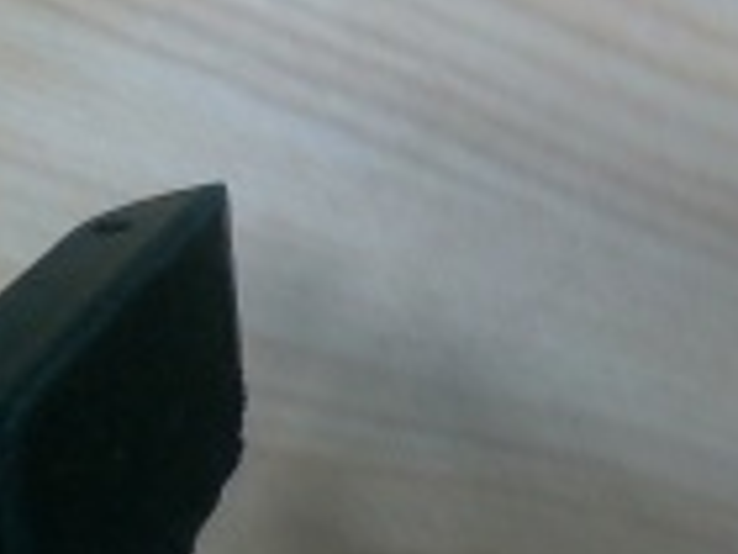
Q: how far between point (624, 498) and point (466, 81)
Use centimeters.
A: The Euclidean distance from point (624, 498) to point (466, 81) measures 5.1 cm.
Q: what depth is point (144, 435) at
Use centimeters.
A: The camera sees point (144, 435) at a depth of 8.2 cm.
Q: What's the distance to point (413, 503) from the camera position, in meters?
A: The depth of point (413, 503) is 0.111 m.
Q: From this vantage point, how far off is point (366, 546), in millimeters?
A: Relative to the camera, point (366, 546) sits at a depth of 110 mm.
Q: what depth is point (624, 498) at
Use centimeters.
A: Along the camera's viewing axis, point (624, 498) is 10.8 cm out.
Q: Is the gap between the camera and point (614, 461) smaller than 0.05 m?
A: nope
